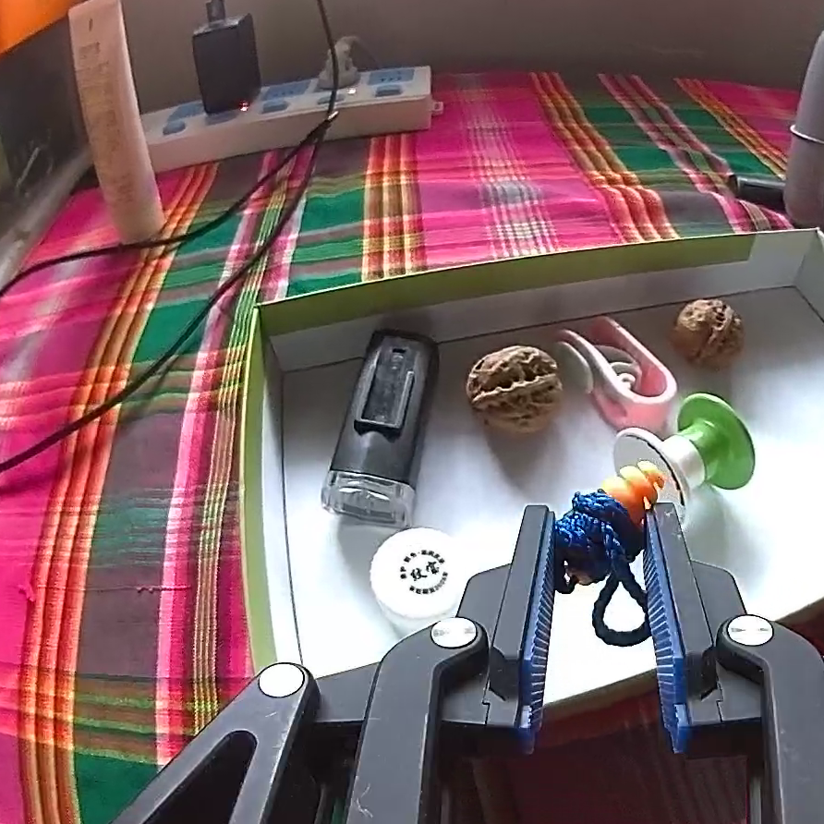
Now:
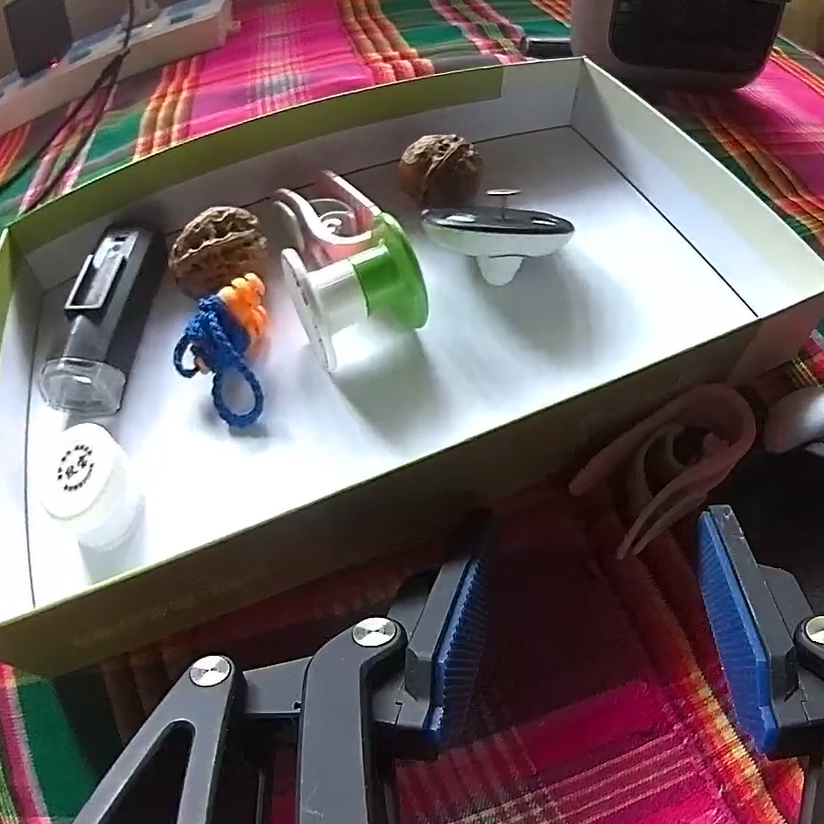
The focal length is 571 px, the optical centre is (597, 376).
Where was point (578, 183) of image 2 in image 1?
[809, 351]
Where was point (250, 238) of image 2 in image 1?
[553, 382]
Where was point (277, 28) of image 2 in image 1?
[483, 119]
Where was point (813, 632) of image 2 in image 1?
on the gripper
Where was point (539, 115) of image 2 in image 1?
[772, 276]
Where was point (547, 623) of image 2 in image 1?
hidden
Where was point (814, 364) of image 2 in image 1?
out of view
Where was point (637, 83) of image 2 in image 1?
out of view
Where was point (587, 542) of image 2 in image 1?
out of view
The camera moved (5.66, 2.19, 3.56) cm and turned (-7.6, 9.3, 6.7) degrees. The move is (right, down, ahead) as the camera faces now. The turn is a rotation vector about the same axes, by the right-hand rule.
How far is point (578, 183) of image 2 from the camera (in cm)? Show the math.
In image 1: (809, 351)
Lens distortion: too large to triangulate
Depth ≈ 20.9 cm
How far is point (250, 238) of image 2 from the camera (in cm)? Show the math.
In image 1: (553, 382)
Lens distortion: too large to triangulate
Depth ≈ 14.1 cm
